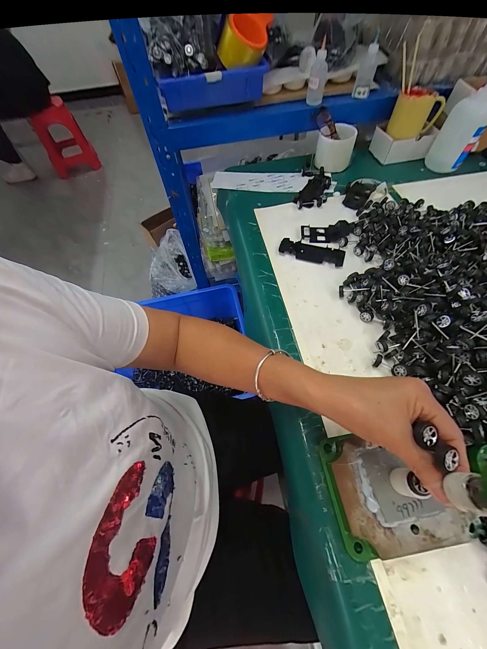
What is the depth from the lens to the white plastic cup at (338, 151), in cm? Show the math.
Edge pixels: (336, 122), (336, 173)
True size across the line of sight ≈ 12.4 cm
Size in the image = 173 - 122 = 51 px
Focal length ≈ 240 px
Depth = focal length · true size / size in the image = 240 · 12.4 / 51 = 58.4 cm
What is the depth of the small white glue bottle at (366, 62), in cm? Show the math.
Edge pixels: (378, 30), (359, 98)
True size across the line of sight ≈ 16.1 cm
Size in the image = √((378 - 359)² + (98 - 30)²) = 71 px
Depth = focal length · true size / size in the image = 240 · 16.1 / 71 = 54.4 cm
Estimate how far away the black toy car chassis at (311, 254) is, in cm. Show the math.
Edge pixels: (279, 246), (344, 260)
True size across the line of sight ≈ 13.1 cm
Size in the image = √((344 - 279)² + (260 - 246)²) = 66 px
Depth = focal length · true size / size in the image = 240 · 13.1 / 66 = 47.6 cm
